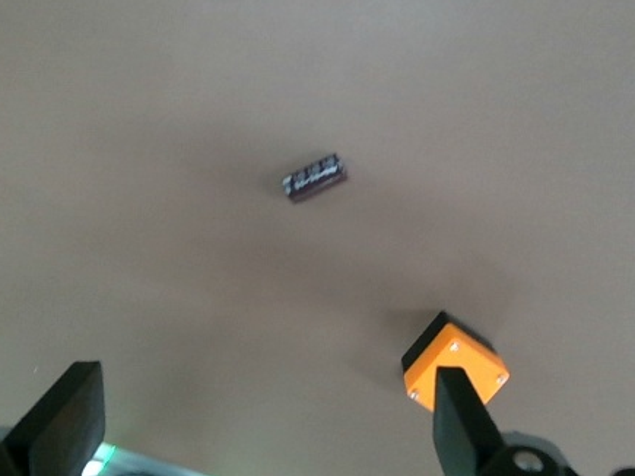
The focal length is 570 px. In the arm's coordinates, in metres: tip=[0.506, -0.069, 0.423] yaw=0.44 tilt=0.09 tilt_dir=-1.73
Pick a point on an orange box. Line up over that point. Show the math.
Orange box: pixel (448, 343)
Going straight down, the gripper lands at: (317, 154)
Offset right in the picture ≈ 0.130 m
Offset up in the picture ≈ -0.182 m
Picture right, in the arm's axes = (cos(yaw), sin(yaw)) = (cos(0.44), sin(0.44)) = (0.905, 0.426)
Picture up, in the arm's axes = (-sin(yaw), cos(yaw)) = (-0.426, 0.905)
Move = offset right * picture right + offset up * picture up = 0.130 * (0.905, 0.426) + (-0.182) * (-0.426, 0.905) = (0.195, -0.109) m
Goal = tip + move = (0.506, -0.069) + (0.195, -0.109) = (0.701, -0.178) m
Length of the move = sqrt(0.195^2 + (-0.109)^2) = 0.223 m
Lined up to begin with (within 0.02 m)? 0.223 >= 0.02, so no
